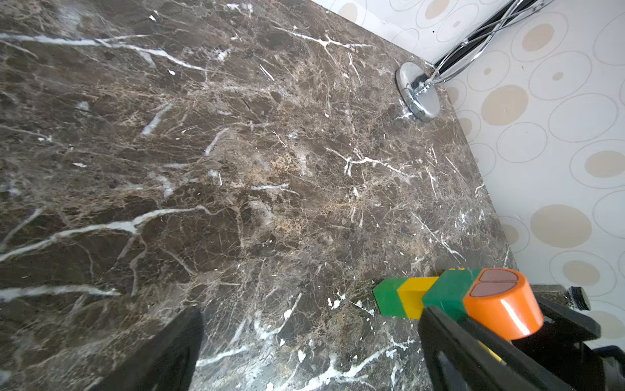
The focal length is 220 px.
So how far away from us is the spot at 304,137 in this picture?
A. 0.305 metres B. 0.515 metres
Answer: A
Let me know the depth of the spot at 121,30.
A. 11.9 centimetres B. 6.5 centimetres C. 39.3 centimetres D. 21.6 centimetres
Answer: D
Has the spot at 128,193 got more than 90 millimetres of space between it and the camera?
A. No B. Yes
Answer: B
